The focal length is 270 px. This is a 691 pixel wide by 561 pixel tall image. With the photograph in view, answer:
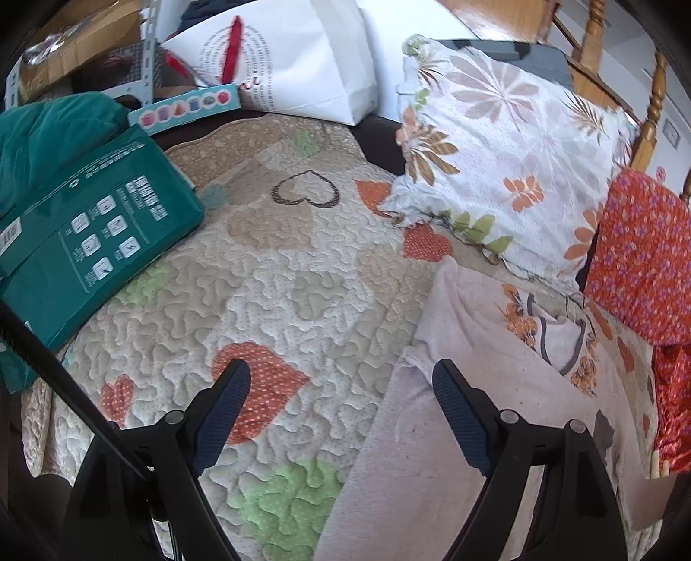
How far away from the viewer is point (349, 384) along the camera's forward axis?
0.773 ft

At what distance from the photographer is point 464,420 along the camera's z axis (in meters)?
0.08

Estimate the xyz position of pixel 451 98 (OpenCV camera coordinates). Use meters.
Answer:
(0.190, -0.334, 0.346)

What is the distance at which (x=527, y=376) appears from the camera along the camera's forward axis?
27.2 centimetres

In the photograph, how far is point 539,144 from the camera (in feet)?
0.97

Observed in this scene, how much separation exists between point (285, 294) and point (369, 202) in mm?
229

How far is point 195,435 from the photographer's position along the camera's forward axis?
0.06 m

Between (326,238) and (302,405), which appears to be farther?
(326,238)

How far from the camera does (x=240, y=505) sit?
0.14 metres

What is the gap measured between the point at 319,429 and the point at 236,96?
543 millimetres

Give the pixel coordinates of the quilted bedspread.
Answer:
(268, 276)

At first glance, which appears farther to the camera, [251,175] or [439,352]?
[251,175]

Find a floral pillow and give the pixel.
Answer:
(505, 151)

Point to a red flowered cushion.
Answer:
(639, 250)

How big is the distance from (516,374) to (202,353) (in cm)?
35.8

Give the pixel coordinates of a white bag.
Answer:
[298,61]

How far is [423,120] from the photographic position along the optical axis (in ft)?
1.30

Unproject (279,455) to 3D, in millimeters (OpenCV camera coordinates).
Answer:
(-50, 132, 176)

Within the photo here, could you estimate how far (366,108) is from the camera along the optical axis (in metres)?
0.50

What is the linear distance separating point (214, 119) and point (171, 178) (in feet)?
0.67

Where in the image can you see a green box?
[87,242]

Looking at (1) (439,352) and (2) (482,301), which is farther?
(2) (482,301)
